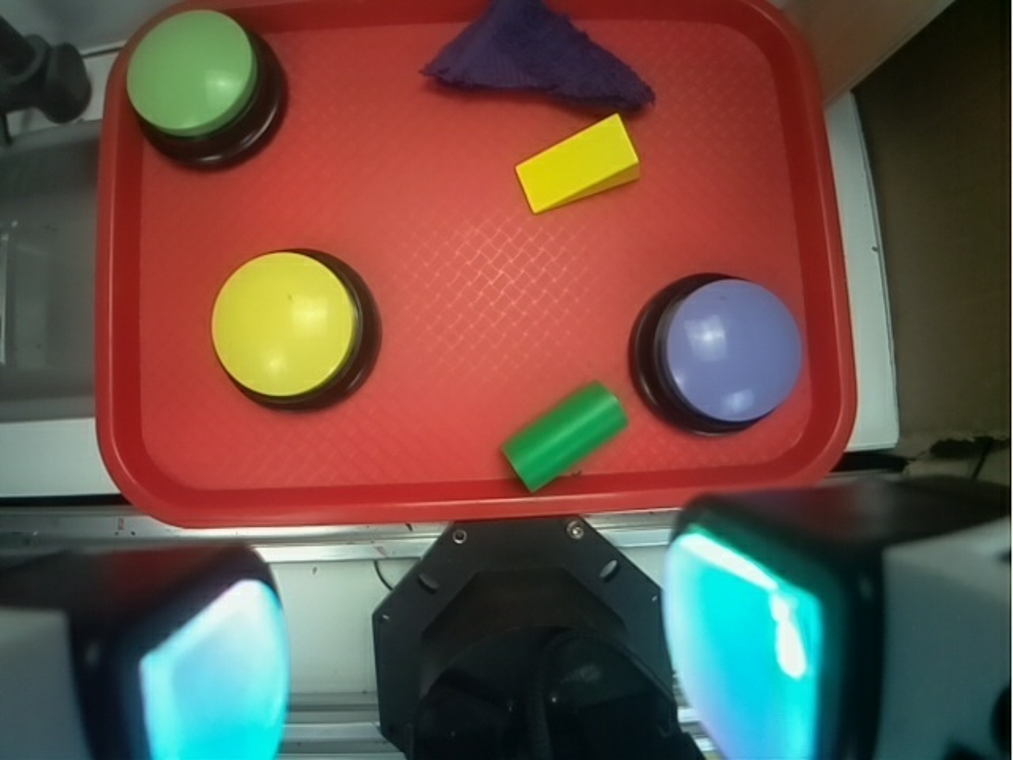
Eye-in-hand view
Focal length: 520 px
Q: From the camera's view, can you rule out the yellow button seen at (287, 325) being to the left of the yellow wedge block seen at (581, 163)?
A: no
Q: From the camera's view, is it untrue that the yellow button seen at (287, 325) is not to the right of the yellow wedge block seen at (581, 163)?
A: no
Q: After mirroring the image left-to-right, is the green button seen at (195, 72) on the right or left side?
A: right
